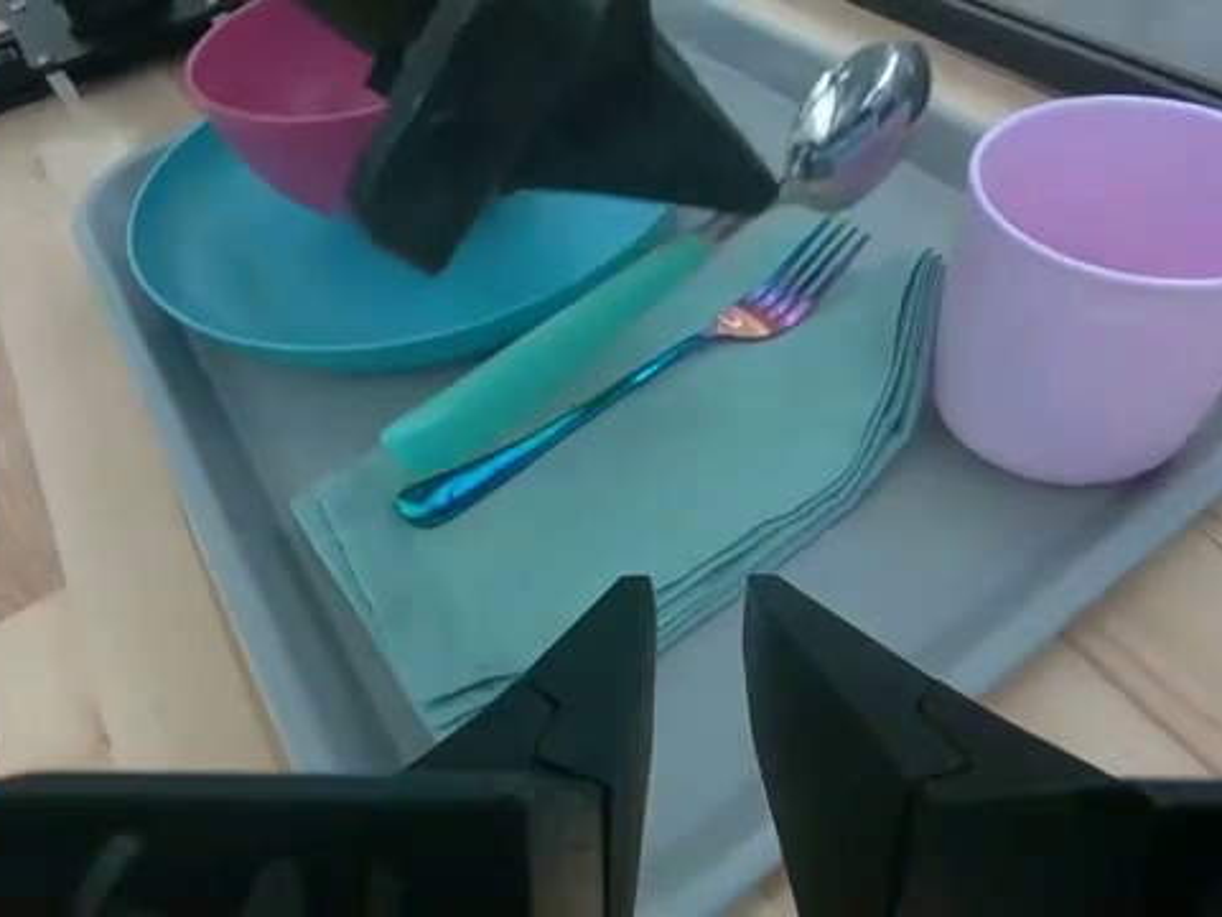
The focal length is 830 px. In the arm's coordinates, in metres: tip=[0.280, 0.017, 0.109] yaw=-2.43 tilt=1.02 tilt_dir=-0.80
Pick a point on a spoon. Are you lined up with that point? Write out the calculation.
Spoon: at (859, 115)
Where the gripper would land if it went straight down: (709, 845)
Error right in the image ≈ 0.054 m
Error up in the image ≈ 0.168 m
Image right, in the arm's axes = (cos(yaw), sin(yaw)) = (cos(-2.43), sin(-2.43)) = (-0.757, -0.653)
Image up, in the arm's axes = (-sin(yaw), cos(yaw)) = (0.653, -0.757)
Move = error right × image right + error up × image up = 0.054 × (-0.757, -0.653) + 0.168 × (0.653, -0.757) = (0.069, -0.162) m
Goal = tip + move = (0.280, 0.017) + (0.069, -0.162) = (0.349, -0.145) m
Distance to move = √(0.069² + (-0.162)²) = 0.176 m
Lined up (within 0.02 m)? 0.176 ≥ 0.02, so no
